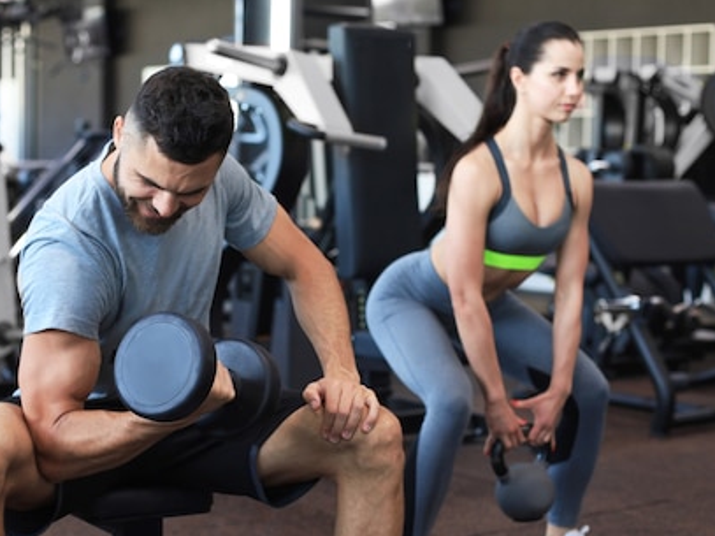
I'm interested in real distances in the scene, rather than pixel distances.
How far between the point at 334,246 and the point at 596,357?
143cm

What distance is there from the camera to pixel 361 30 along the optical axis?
4152 mm

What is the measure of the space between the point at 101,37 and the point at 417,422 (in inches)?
421

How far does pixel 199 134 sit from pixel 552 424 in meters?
1.11

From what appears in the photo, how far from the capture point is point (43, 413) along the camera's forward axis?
73.1 inches

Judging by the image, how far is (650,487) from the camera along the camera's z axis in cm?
386

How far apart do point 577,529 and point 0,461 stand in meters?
1.47

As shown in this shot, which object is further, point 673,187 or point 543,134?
point 673,187

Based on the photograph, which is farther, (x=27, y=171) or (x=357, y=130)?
(x=27, y=171)

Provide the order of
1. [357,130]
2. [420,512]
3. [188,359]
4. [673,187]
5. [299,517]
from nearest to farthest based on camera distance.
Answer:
[188,359] → [420,512] → [299,517] → [357,130] → [673,187]

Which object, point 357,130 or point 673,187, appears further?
point 673,187

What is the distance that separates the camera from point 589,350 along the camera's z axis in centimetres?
547

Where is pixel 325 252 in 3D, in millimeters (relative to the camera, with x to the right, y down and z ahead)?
(-101, -50, 4526)

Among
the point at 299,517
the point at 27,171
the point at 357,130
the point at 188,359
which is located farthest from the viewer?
the point at 27,171

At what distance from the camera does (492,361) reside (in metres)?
2.65

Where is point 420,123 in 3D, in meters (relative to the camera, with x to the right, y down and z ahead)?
(0.20, -0.47, 4.62)

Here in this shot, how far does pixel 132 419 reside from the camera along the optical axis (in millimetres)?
1825

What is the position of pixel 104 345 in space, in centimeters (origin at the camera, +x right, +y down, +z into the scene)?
(-36, 11, 202)

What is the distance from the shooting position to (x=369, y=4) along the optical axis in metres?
5.74

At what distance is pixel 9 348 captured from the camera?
4377mm

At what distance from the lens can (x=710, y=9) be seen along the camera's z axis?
30.5ft

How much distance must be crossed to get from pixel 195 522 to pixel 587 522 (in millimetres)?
941

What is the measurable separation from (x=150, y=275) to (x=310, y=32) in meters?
3.78
